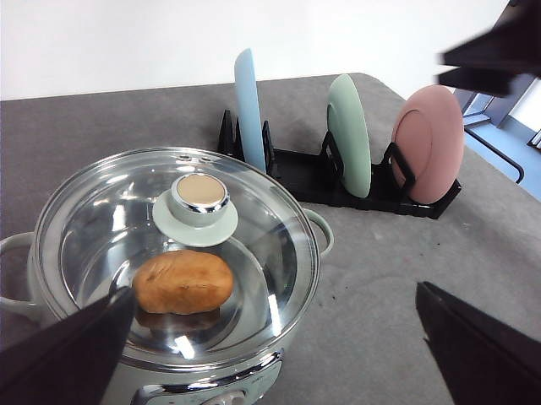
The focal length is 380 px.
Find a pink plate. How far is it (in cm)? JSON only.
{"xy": [428, 126], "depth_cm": 59.7}
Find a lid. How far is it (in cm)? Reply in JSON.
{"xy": [96, 234], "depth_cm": 37.9}
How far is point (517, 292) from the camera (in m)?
0.62
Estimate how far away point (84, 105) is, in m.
0.67
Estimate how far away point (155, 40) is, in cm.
70.9
